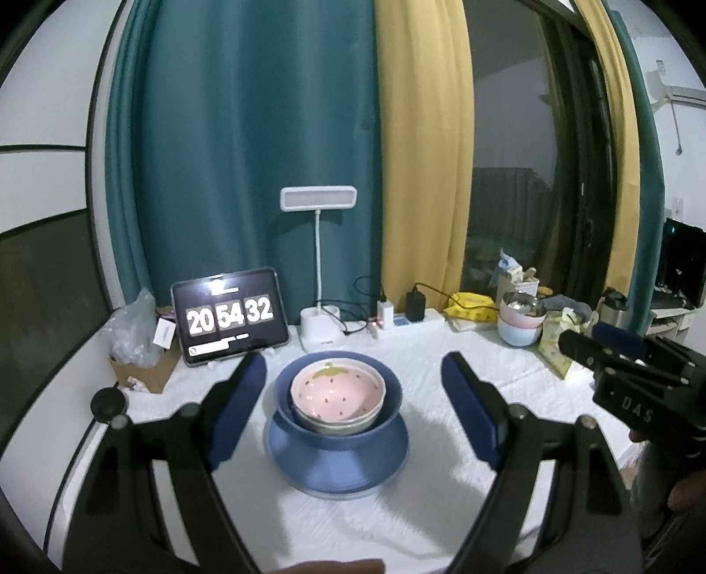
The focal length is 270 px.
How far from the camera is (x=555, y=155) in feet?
3.28

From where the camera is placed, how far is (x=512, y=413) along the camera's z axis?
0.230 ft

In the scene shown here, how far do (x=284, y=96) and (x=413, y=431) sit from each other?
685 millimetres

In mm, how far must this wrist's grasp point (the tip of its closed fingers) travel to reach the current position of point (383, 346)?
490

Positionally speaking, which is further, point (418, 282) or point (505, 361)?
point (418, 282)

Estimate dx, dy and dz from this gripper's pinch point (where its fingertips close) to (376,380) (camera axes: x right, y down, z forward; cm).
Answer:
(3.5, 9.5, 22.0)

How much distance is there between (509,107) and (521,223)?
1.883 ft

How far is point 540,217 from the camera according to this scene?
115.5 centimetres

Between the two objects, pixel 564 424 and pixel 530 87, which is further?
pixel 530 87

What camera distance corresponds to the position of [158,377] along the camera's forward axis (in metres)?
0.40

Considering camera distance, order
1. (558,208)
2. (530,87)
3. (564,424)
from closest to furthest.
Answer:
(564,424), (530,87), (558,208)

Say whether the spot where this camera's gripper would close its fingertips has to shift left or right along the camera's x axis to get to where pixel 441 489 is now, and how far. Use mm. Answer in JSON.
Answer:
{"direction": "right", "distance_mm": 117}

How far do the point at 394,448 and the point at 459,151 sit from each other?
60.3 cm

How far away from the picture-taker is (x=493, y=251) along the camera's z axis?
3.497ft

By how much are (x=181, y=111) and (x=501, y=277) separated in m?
0.91

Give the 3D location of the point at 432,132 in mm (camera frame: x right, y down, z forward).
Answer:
(176, -327, 498)

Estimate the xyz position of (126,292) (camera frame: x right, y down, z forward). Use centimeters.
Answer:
(-51.9, 1.8, 46.9)

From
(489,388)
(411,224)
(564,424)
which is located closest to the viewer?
(564,424)

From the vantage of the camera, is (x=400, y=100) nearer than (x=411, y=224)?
Yes

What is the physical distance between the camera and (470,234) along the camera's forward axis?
100.2cm

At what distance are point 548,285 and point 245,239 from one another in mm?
1463

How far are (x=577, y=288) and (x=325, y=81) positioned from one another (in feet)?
4.38

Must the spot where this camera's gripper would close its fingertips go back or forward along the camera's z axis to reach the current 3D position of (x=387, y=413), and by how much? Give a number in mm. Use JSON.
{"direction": "forward", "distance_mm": 173}

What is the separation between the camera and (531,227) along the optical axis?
116.1cm

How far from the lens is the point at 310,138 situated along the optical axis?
0.52 meters

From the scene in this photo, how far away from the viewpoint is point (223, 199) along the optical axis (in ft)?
1.78

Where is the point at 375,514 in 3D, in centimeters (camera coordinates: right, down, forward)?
(3.0, 27.3, 23.5)
